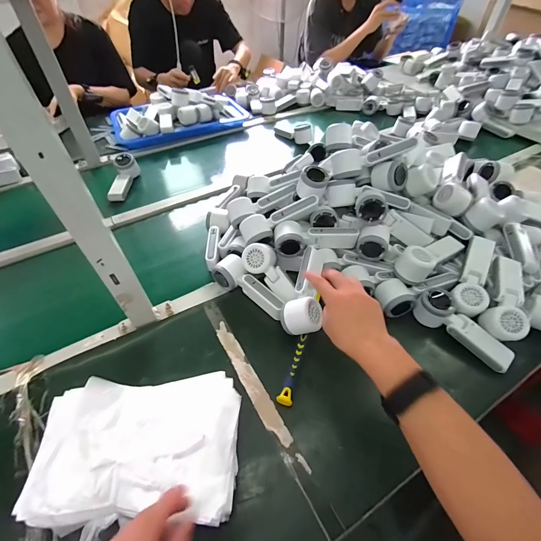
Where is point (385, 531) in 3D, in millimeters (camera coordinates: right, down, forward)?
(350, 796, 907)

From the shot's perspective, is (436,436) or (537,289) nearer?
(436,436)

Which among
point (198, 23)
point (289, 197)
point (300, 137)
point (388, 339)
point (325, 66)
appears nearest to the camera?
point (388, 339)

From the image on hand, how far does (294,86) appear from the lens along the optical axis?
4.117 ft

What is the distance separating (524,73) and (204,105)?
117.7 centimetres

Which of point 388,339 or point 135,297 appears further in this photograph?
point 135,297

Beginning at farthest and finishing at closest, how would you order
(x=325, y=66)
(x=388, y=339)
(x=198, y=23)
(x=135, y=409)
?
(x=198, y=23)
(x=325, y=66)
(x=135, y=409)
(x=388, y=339)

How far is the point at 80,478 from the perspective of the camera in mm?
342

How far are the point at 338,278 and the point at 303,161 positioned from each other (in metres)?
0.332

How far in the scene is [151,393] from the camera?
426mm

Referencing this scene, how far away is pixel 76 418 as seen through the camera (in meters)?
0.383

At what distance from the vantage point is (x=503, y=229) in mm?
603

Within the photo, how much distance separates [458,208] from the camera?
610mm

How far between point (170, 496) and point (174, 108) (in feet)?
3.772

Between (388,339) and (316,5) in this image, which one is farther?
(316,5)

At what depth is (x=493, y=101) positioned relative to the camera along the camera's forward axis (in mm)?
1035

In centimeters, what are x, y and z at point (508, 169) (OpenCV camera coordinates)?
(57.9, -24.5, 72.5)

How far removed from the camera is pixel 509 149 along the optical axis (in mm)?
1040

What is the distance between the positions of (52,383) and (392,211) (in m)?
0.659

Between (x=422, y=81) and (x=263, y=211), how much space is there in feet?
3.974

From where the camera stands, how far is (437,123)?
1011 millimetres

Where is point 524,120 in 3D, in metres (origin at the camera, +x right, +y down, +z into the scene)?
(0.848, -0.500, 0.995)

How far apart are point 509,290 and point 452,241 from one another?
0.445ft
